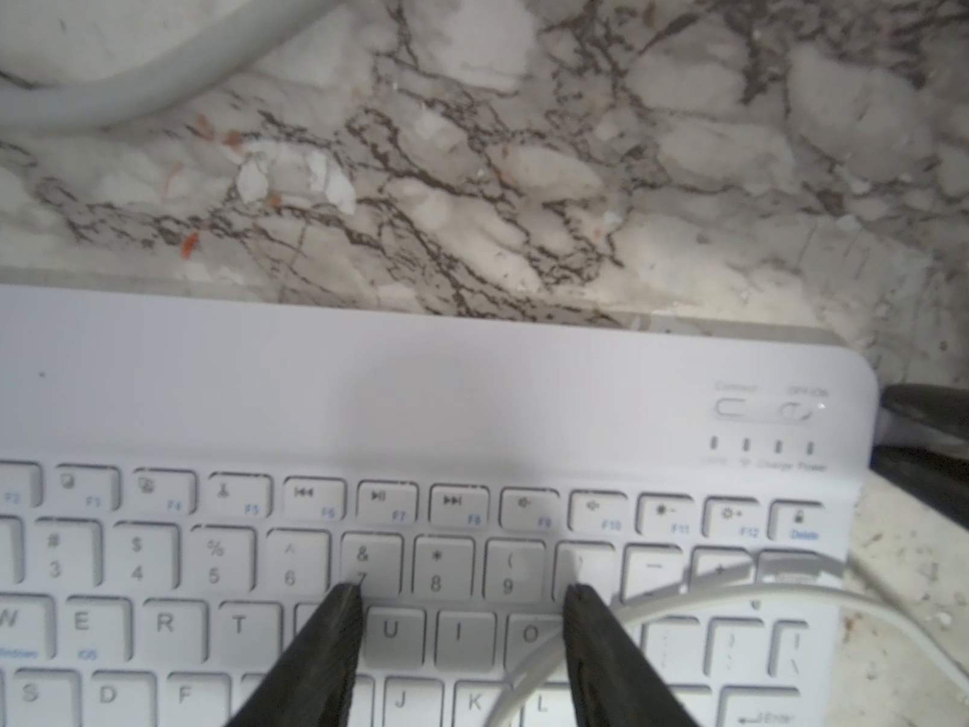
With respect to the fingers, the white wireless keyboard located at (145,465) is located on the left.
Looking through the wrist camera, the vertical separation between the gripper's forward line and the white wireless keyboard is 1.1 in up.
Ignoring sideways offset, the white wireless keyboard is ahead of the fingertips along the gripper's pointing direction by 0.4 in.
